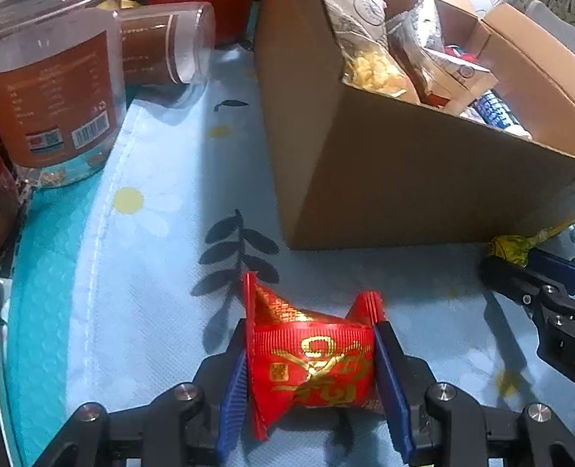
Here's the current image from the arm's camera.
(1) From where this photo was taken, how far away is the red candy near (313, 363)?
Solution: 9.2 centimetres
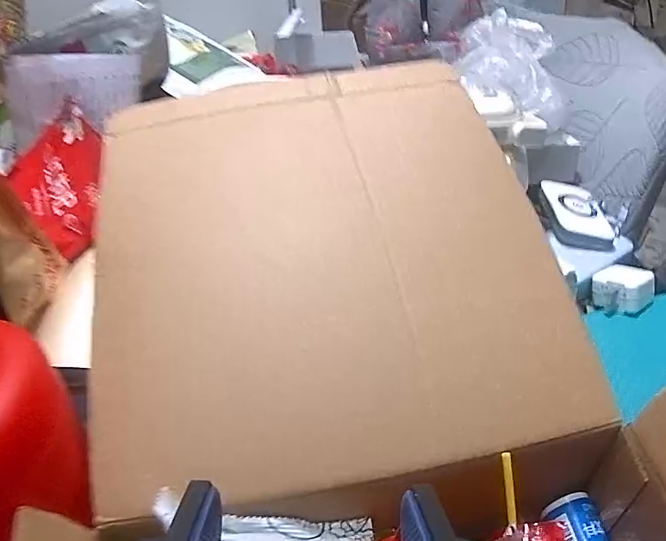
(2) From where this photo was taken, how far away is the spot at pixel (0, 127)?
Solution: 44.2 centimetres
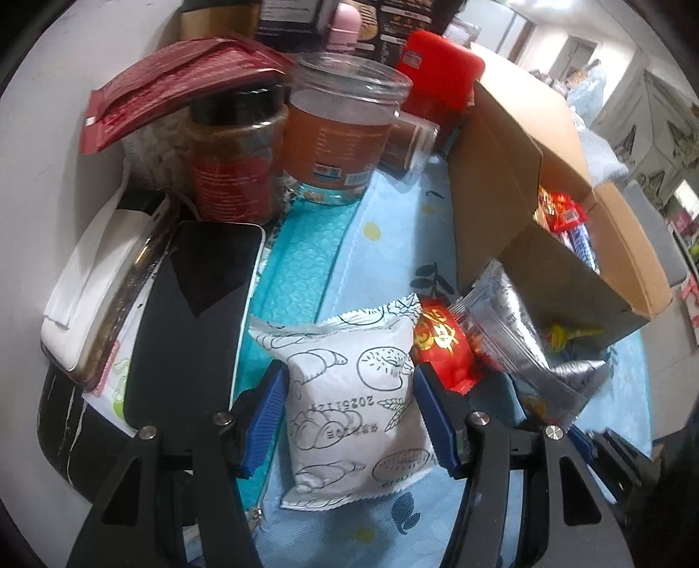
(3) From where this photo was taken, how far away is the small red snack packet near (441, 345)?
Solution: 13.3 centimetres
